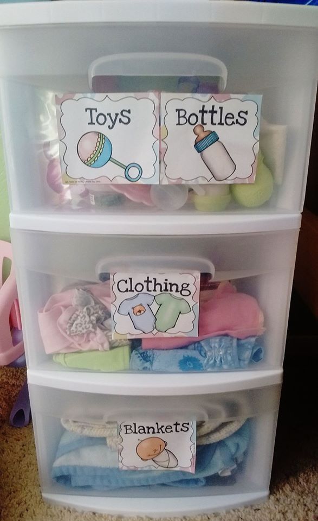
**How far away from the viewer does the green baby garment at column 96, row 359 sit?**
0.944 m

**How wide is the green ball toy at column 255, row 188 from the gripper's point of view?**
0.056 m

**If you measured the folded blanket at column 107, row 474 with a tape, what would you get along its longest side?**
0.269 m

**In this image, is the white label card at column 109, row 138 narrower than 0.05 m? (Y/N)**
N

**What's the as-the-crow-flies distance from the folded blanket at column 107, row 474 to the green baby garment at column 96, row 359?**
0.193 m

